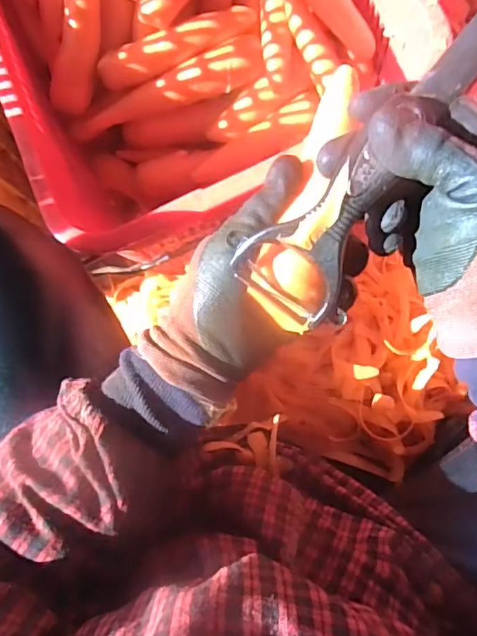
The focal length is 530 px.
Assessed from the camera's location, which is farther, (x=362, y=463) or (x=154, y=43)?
(x=154, y=43)

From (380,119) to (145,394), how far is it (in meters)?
0.193

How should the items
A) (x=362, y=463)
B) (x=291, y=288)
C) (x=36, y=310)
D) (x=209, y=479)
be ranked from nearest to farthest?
1. (x=291, y=288)
2. (x=209, y=479)
3. (x=36, y=310)
4. (x=362, y=463)

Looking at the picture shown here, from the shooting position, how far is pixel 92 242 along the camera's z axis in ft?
1.764

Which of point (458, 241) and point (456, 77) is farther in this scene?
point (456, 77)

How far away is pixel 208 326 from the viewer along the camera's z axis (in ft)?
1.025

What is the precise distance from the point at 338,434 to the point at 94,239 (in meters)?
0.328

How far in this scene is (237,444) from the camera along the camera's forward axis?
477 mm

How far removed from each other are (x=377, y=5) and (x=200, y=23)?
0.651 feet

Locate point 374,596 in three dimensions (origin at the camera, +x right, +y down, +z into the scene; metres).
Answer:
(0.087, 0.179, 0.333)

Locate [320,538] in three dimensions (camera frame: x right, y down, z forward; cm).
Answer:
(5.8, 15.7, 37.1)

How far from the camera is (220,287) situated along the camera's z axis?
0.308 m

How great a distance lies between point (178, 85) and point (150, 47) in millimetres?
53

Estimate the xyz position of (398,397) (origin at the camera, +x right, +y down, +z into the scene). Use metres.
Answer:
(0.178, 0.091, 0.599)

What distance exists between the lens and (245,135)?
2.235 feet

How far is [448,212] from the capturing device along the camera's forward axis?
0.888ft

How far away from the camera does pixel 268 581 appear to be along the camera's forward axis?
0.244 metres

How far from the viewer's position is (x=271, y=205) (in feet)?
1.041

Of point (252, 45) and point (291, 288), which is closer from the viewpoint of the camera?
point (291, 288)

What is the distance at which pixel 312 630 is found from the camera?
0.217m

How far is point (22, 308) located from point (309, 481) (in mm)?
274

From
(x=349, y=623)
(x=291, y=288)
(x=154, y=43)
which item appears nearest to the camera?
(x=349, y=623)

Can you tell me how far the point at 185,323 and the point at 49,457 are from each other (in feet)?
0.374
